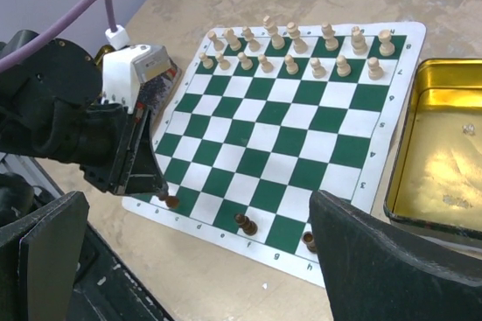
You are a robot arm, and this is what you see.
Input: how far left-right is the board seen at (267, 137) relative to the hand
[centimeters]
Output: Right 8.6 centimeters
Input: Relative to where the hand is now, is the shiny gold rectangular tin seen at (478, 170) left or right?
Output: Right
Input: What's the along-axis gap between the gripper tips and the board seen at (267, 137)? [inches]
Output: 9.6 inches
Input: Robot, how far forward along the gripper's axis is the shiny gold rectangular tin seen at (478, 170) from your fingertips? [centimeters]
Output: 12.9 centimeters
